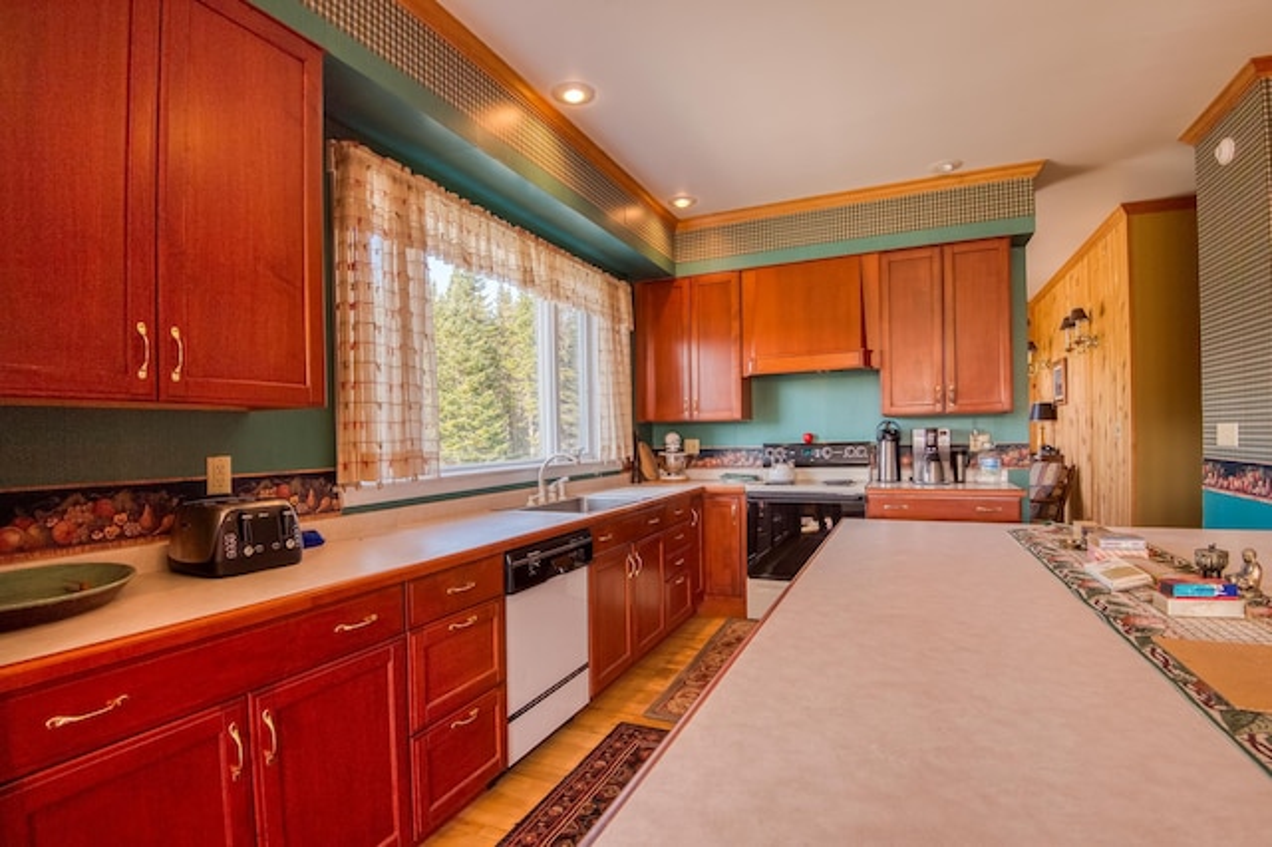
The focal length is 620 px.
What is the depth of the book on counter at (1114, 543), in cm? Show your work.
Endpoints: (1088, 543), (1147, 544)
Real size ≈ 14.5 cm
Size in the image = √((1147 − 1088)² + (544 − 543)²) = 59 px
Distance = focal length × real size ÷ size in the image = 620 × 14.5 ÷ 59 = 152.4 cm
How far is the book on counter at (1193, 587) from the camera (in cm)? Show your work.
Endpoints: (1157, 587), (1239, 591)
Real size ≈ 14.5 cm
Size in the image = √((1239 − 1157)² + (591 − 587)²) = 82 px
Distance = focal length × real size ÷ size in the image = 620 × 14.5 ÷ 82 = 109.6 cm
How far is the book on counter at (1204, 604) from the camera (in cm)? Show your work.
Endpoints: (1153, 603), (1245, 609)
Real size ≈ 16.2 cm
Size in the image = √((1245 − 1153)² + (609 − 603)²) = 92 px
Distance = focal length × real size ÷ size in the image = 620 × 16.2 ÷ 92 = 109.2 cm
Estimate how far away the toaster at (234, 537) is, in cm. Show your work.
Endpoints: (168, 539), (302, 539)
Real size ≈ 33.4 cm
Size in the image = 302 − 168 = 134 px
Distance = focal length × real size ÷ size in the image = 620 × 33.4 ÷ 134 = 154.5 cm
